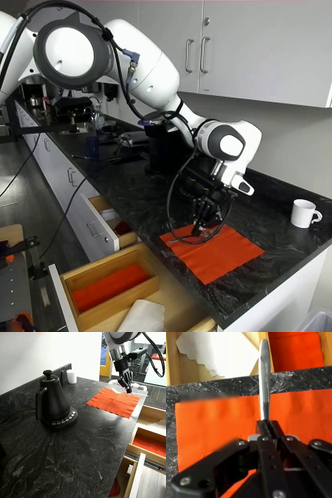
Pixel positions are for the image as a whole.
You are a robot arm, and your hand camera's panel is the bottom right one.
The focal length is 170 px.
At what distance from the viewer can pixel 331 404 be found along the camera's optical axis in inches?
10.02

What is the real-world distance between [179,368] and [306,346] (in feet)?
1.004

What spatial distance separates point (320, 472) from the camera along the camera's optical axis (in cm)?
8.8

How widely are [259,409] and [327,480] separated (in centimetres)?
16.7

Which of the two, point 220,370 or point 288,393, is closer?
point 288,393

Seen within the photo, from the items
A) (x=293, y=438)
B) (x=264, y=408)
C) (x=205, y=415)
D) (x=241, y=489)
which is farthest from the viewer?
(x=205, y=415)

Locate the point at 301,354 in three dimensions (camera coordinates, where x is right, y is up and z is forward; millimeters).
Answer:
(124, 146, 416)

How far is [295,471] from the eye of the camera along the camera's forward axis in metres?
0.098

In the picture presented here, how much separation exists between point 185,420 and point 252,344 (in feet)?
0.871

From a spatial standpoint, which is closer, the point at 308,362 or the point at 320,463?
the point at 320,463

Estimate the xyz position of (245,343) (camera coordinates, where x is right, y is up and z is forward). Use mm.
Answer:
(-8, 171, 405)

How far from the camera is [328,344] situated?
1.321 feet

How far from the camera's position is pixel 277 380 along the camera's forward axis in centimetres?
25.5

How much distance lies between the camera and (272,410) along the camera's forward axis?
245 mm

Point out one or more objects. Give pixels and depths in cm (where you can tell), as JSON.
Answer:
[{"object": "fork", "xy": [265, 373], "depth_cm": 17.2}, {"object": "wooden divider", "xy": [271, 355]}]

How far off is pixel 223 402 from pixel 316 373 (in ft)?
0.481

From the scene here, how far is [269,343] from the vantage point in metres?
0.415

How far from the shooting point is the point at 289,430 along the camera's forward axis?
9.57 inches
